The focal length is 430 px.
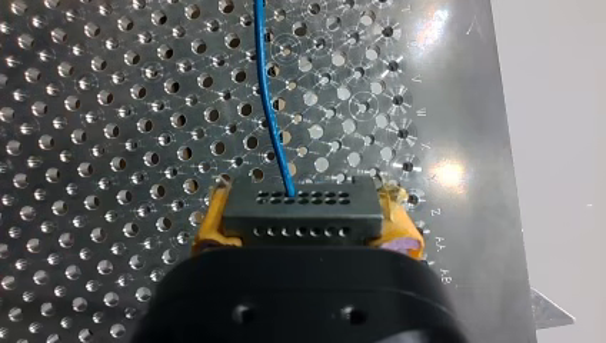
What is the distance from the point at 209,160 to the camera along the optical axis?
264 millimetres

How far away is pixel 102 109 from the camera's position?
262 mm

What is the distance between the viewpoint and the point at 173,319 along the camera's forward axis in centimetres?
7.4

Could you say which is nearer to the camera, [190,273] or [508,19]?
[190,273]

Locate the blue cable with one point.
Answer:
(266, 92)

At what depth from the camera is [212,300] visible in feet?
0.250

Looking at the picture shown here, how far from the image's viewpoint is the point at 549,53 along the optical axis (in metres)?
0.282

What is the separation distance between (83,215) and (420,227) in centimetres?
21.2

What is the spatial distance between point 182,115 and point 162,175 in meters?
0.039

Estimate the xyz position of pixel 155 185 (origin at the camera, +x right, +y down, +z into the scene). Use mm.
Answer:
(-92, 1, 265)

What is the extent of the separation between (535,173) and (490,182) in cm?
3.5

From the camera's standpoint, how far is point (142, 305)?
27.2cm

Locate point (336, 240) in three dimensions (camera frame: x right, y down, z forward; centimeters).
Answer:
(0.9, 1.6, 11.7)

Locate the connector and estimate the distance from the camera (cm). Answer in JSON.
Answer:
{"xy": [300, 205], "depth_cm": 11.8}

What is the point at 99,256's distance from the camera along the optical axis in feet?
0.892

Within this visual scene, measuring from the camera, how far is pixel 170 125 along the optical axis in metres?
0.262

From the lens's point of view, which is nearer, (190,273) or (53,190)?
(190,273)

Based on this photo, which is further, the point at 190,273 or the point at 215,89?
the point at 215,89
